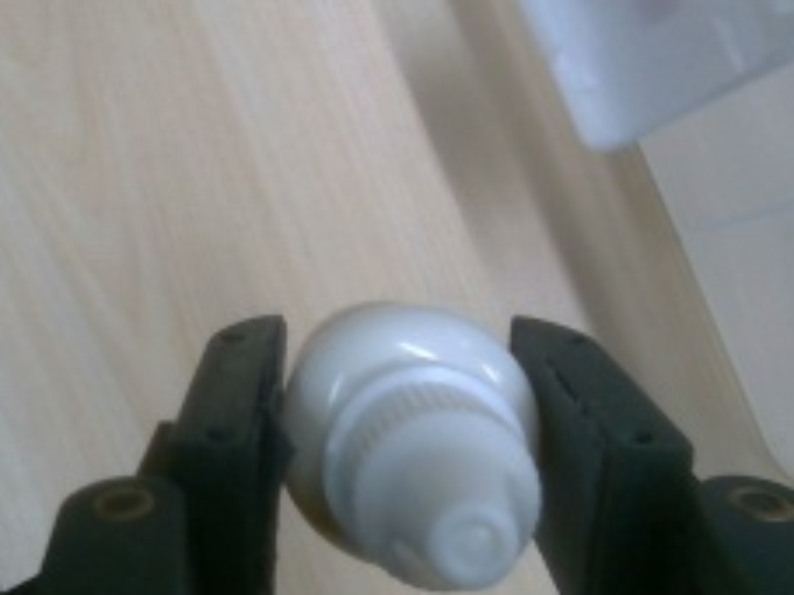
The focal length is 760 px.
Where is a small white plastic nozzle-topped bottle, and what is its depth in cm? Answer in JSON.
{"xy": [410, 404], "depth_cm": 7.7}
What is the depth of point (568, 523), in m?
0.08
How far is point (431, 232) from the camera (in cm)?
21.7
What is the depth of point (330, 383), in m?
0.09
